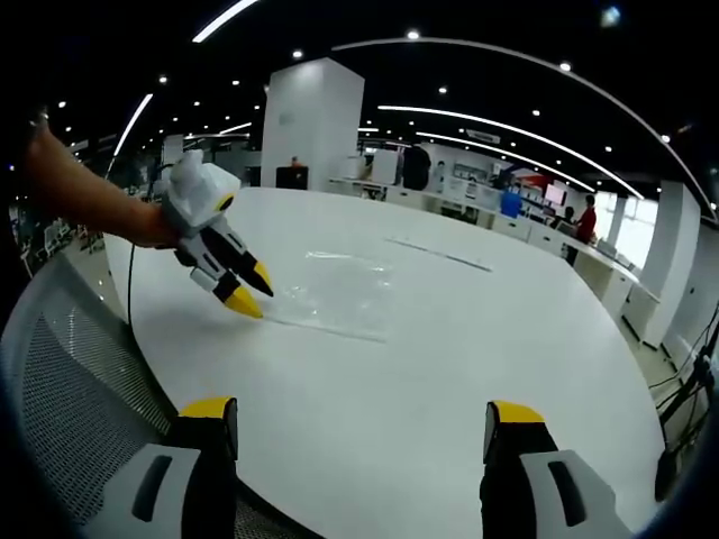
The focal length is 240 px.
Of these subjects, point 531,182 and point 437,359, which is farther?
point 531,182

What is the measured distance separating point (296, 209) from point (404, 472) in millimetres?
915

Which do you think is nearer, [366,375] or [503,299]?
[366,375]

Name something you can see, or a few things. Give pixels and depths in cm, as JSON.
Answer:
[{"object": "bag", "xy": [337, 294], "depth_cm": 35.8}]

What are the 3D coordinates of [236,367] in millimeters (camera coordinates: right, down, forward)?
(-125, 82, 210)

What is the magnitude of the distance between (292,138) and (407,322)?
2.685m

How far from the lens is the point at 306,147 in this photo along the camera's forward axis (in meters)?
2.242

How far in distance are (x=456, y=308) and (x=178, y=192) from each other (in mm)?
407

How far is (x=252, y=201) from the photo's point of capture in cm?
103.9

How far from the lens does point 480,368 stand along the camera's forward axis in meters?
0.242

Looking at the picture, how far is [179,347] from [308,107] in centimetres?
276.7

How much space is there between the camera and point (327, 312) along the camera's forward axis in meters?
0.315

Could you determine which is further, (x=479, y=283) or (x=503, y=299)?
(x=479, y=283)

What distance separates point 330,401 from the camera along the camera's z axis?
7.64 inches

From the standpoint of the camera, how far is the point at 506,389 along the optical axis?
212mm

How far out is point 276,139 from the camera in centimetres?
221.8

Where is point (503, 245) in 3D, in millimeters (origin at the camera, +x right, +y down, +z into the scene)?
(575, -169, 808)

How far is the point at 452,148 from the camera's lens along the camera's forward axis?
4425mm
